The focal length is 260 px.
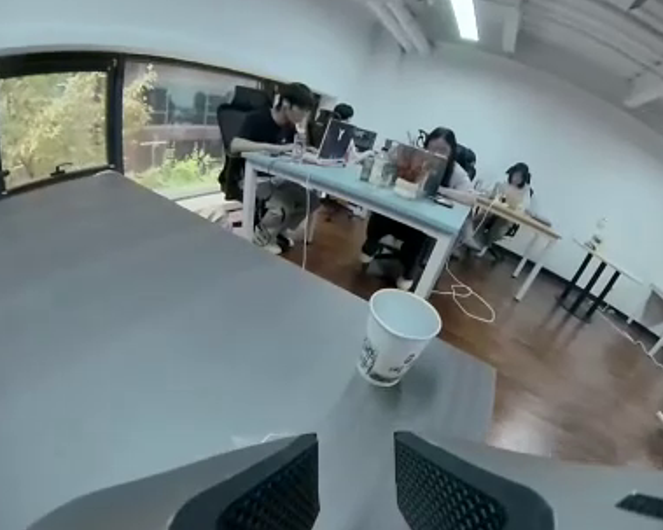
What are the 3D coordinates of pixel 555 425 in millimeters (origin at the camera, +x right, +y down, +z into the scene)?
(1271, 892, 1014)

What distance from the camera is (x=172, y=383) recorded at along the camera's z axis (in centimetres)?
21.8

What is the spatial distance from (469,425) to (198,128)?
2.792 metres

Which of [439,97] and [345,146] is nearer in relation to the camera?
[345,146]

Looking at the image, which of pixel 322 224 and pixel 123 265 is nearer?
pixel 123 265

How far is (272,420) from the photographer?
207 mm

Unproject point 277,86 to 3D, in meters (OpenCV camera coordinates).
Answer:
(-0.622, -1.984, 2.690)

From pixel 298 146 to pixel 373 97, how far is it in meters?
3.291

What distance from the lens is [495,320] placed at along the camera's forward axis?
1.868m

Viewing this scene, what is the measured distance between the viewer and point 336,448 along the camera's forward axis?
0.632 ft

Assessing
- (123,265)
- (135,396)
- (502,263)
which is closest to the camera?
(135,396)

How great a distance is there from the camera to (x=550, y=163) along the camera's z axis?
2.874 meters

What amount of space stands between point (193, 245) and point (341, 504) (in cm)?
44.6

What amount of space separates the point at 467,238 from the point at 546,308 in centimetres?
119.4

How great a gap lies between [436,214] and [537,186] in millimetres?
3235

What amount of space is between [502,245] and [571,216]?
1.102 metres

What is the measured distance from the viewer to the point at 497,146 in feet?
10.439

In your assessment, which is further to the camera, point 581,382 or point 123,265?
point 581,382

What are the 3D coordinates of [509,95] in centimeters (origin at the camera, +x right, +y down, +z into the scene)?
(236.4, -243.7, 289.6)

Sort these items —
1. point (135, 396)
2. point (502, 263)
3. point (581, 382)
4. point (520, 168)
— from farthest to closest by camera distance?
point (502, 263), point (520, 168), point (581, 382), point (135, 396)

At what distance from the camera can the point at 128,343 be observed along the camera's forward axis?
24.5 cm

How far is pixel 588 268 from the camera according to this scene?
276.4 cm

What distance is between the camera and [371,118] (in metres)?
3.914
